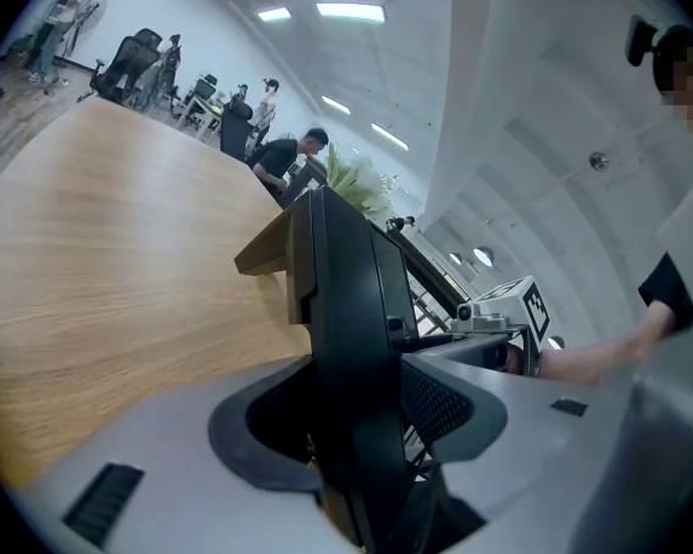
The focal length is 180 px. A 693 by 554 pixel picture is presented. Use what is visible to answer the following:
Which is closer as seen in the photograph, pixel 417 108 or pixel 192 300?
pixel 192 300

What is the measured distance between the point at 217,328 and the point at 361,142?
588.1 cm

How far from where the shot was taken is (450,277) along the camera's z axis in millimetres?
5319

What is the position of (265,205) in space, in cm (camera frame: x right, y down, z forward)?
(-31.2, -27.1, 64.0)

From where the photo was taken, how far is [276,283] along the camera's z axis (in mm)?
373

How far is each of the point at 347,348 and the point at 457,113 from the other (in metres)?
2.038

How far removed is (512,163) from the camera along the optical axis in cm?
209.4

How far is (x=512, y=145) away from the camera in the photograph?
6.067ft

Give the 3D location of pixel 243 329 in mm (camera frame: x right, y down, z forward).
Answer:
(-145, 75, 238)

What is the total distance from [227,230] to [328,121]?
6.334 meters

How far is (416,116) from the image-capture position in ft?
9.370

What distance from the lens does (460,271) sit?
523.9 centimetres

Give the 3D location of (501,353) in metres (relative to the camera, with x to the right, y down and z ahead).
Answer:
(0.135, 0.070, 0.124)

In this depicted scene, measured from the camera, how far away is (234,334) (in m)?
0.221

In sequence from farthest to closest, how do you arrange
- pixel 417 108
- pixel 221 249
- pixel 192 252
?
pixel 417 108 > pixel 221 249 > pixel 192 252

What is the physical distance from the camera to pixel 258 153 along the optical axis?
3.973 feet

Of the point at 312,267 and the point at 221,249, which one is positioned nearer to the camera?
the point at 312,267

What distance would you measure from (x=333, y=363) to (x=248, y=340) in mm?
202

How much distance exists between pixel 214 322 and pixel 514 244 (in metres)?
5.386

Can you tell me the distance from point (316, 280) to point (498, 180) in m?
4.279

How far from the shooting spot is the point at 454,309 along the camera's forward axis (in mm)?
577

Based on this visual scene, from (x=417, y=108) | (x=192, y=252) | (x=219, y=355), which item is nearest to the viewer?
(x=219, y=355)

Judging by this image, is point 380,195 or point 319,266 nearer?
point 319,266
